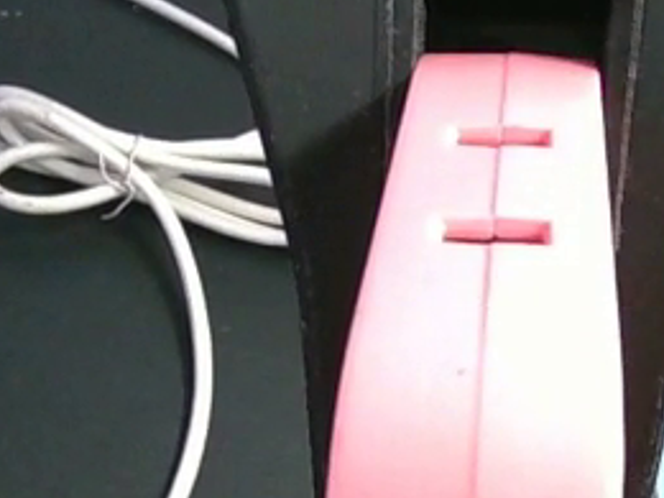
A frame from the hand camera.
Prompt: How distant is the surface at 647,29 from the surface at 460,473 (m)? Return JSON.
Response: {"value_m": 0.044}

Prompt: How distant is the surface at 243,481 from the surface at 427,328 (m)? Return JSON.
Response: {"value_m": 0.344}

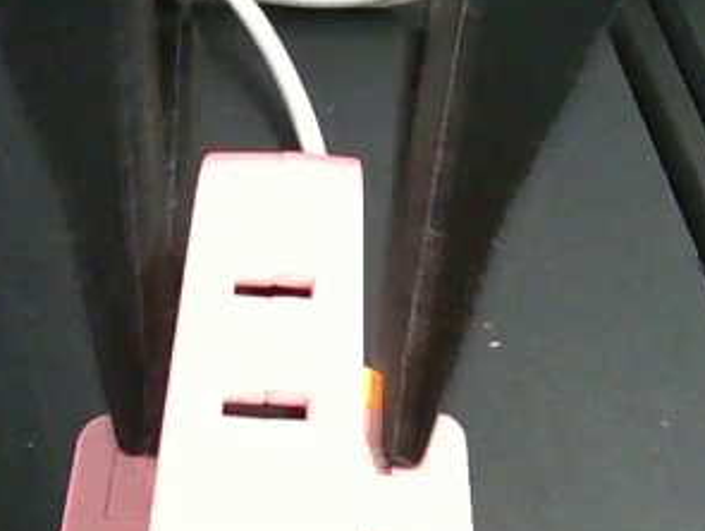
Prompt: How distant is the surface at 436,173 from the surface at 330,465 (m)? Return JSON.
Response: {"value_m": 0.036}

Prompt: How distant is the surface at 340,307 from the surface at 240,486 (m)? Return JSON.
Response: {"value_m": 0.020}

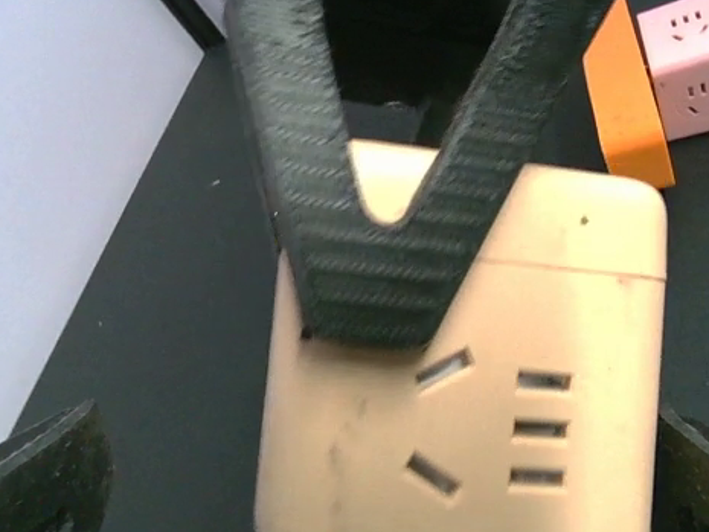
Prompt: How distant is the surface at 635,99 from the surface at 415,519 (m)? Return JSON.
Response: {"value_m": 0.302}

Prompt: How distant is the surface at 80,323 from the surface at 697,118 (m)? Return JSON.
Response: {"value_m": 0.552}

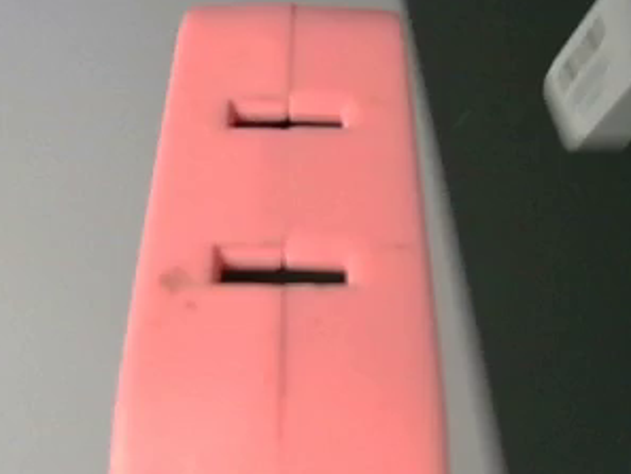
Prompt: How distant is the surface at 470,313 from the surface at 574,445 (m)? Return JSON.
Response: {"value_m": 0.150}

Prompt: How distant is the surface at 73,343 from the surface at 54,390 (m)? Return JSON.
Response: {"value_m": 0.035}

